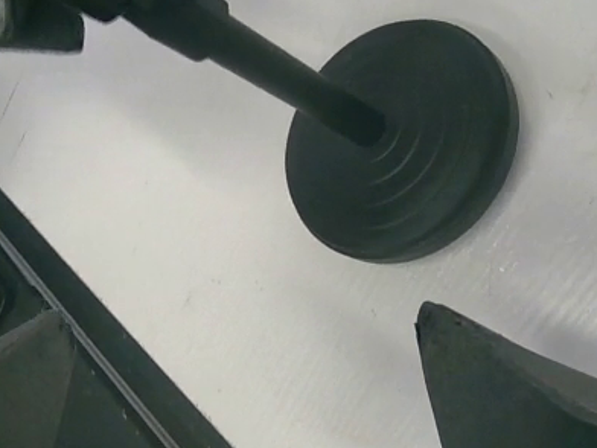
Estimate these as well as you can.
Between the surface at 404,313 and the surface at 332,32, what's the distance in centimetres? Number only.
=> 15.1
For this image, determine the depth of the surface at 104,194. In centimetres, please. Number only.
=> 39.3
Tell me the distance between the camera and the surface at 61,169. In centimetres, please. Number only.
=> 42.2
Give me the range from the camera to the surface at 378,287. In centimetres, please. Number only.
=> 28.2
what is distance between the surface at 378,287 and the surface at 104,194
In centimetres, please. Number only.
=> 20.8
camera to the surface at 332,32 distance pls
In centimetres, please. Number only.
=> 31.9
Depth estimate for the surface at 404,313, please. In centimetres, please. Number only.
=> 27.3
Quick one: the surface at 171,439 or the surface at 428,436, which is farther out from the camera?
=> surface at 171,439
